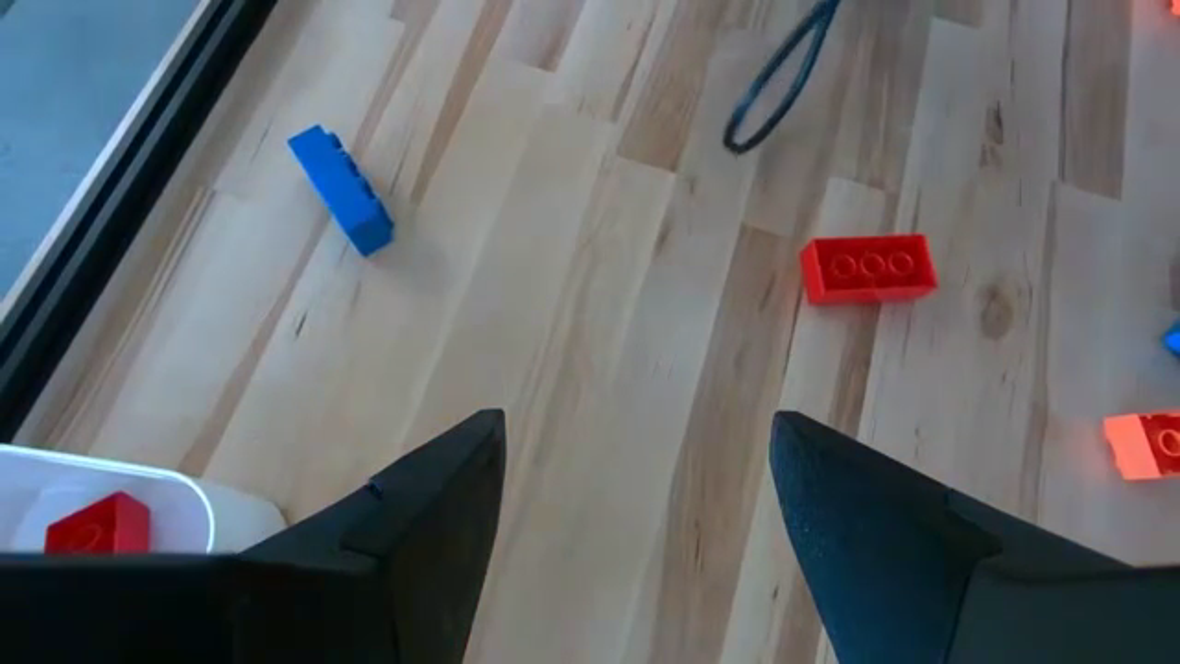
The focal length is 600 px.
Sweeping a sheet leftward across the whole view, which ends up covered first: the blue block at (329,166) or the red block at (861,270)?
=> the red block
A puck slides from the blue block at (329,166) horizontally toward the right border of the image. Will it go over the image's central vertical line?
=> yes
